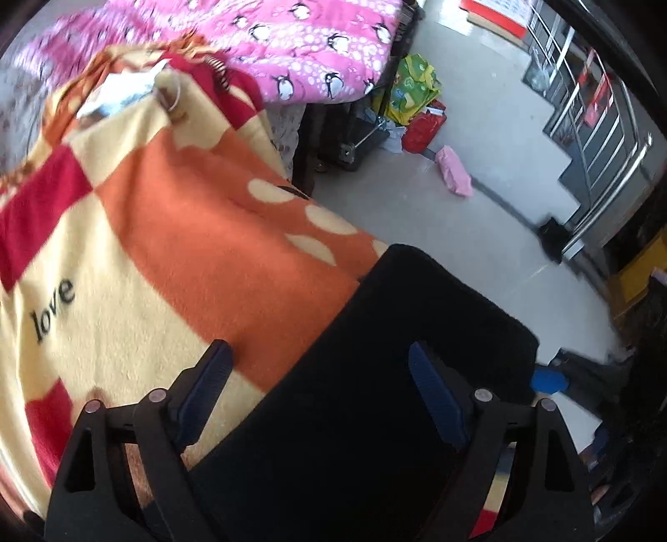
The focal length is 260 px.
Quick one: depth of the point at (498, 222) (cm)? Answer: It's about 115.4cm away.
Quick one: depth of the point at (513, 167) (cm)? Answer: It's about 109.7cm away.
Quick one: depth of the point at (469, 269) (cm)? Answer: It's about 94.2cm away.
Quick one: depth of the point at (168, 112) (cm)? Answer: It's about 22.7cm away.
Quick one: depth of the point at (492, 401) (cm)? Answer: It's about 6.4cm away.
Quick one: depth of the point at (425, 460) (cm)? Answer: It's about 9.6cm away.
